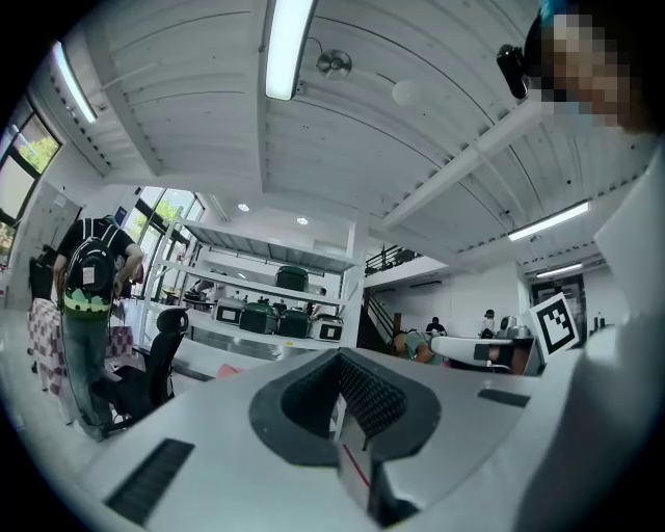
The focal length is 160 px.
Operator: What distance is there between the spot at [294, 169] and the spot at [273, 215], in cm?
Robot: 472.9
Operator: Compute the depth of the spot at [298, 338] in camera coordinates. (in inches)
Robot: 54.2
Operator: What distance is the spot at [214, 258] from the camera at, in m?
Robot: 5.787
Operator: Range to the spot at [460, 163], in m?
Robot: 1.078
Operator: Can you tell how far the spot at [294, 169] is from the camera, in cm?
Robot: 171.8
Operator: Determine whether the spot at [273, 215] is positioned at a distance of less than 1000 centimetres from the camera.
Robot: yes
